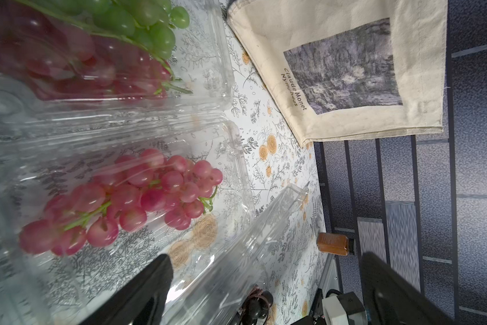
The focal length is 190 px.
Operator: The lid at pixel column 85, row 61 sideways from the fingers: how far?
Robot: 4.3in left
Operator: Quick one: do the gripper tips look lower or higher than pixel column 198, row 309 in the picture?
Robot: higher
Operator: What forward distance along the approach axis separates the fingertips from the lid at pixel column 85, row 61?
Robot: 2.6in
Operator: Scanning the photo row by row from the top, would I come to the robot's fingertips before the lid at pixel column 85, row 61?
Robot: no
